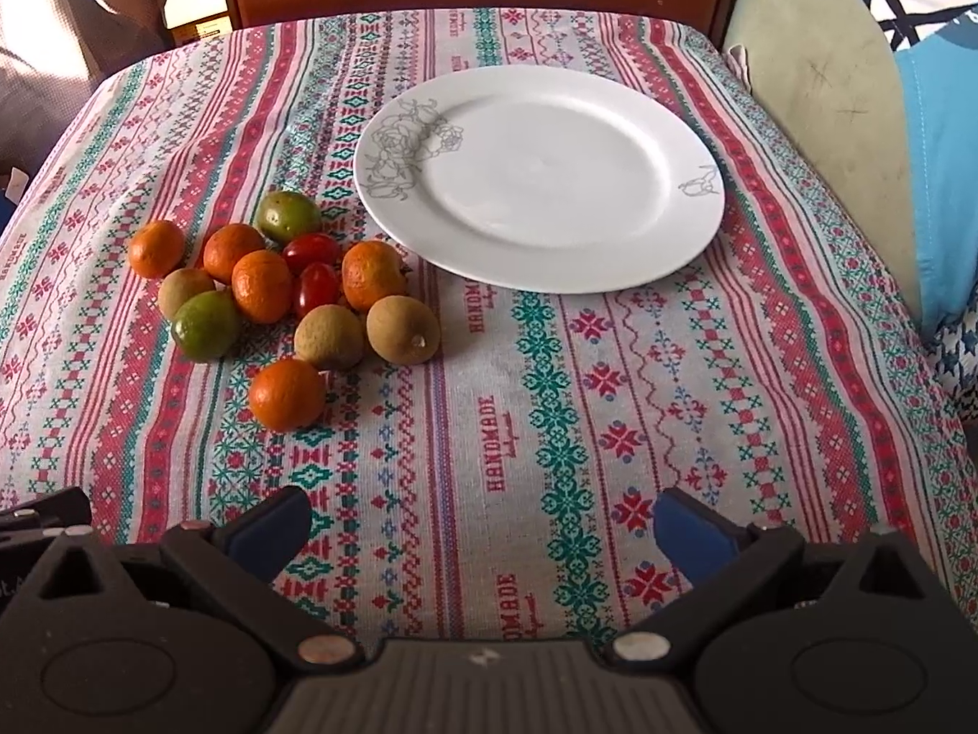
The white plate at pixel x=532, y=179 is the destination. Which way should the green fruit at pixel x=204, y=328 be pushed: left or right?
right
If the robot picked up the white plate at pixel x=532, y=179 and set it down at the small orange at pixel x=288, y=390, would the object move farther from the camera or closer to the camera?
closer
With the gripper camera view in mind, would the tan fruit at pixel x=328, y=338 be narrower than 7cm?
yes
